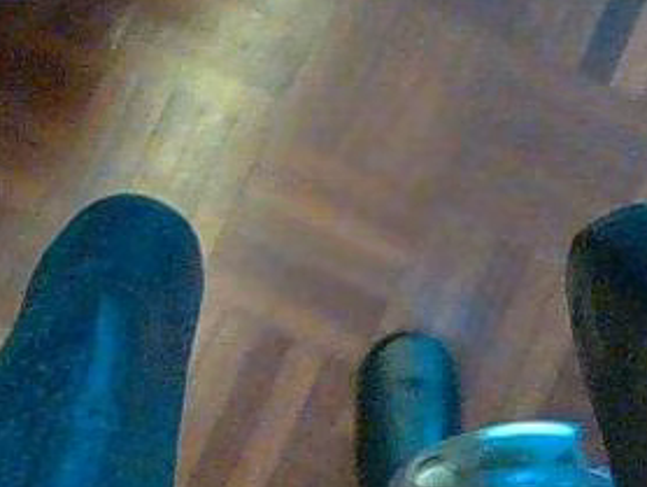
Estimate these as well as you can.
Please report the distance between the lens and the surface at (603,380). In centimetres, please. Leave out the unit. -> 9.7
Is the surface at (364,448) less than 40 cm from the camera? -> No
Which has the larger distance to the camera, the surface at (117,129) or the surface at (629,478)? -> surface at (117,129)
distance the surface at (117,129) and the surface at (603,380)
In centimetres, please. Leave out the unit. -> 58.7
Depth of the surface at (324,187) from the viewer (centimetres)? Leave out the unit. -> 64.7
